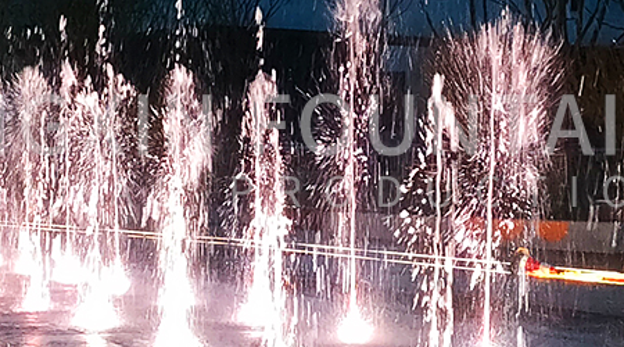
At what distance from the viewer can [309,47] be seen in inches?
2117

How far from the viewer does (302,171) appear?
43.6 metres

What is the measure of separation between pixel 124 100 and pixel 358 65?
7.82 m

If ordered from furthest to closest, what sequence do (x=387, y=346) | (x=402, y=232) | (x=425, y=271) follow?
(x=402, y=232), (x=425, y=271), (x=387, y=346)

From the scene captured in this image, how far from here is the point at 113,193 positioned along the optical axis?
1854 inches

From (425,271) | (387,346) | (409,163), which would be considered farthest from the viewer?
(409,163)

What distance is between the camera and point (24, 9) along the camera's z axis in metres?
58.1

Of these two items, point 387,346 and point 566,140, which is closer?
point 387,346

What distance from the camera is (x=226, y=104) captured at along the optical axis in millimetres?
48730

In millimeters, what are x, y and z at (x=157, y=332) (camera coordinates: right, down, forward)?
(-1385, 1422, 13926)

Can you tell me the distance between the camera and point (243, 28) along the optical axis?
49.5 meters

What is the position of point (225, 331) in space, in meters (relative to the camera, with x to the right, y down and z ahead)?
(-0.78, 1.42, 14.07)

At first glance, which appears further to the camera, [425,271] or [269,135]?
[269,135]

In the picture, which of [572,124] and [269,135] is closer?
[572,124]

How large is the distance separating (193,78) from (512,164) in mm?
19673

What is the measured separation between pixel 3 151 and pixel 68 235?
69.3 ft

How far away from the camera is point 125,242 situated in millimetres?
30526

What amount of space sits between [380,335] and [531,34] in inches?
803

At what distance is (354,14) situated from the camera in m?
48.9

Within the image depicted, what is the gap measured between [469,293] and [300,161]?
84.4ft

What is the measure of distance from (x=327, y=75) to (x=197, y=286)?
3320 cm

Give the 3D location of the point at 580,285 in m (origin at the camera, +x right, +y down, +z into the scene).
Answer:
(3.38, 1.41, 19.64)

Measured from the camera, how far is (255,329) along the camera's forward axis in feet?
46.6
